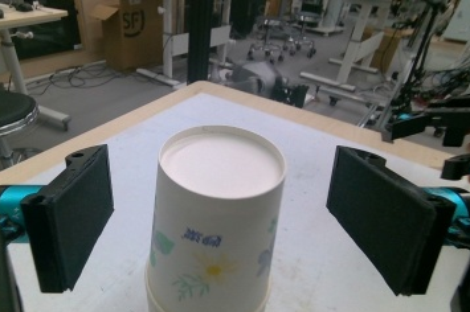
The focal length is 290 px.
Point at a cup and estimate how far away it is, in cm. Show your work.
Position in the image: (220, 164)
Edges: (154, 217), (274, 231)
Size in pixels = √((274 - 154)² + (231 - 217)²) = 121 px
True size ≈ 5.2 cm
Distance from the camera = focal length × true size / size in pixels = 290 × 5.2 / 121 = 12.5 cm
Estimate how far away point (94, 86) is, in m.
2.27
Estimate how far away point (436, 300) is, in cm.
27.4
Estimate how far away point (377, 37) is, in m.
2.60
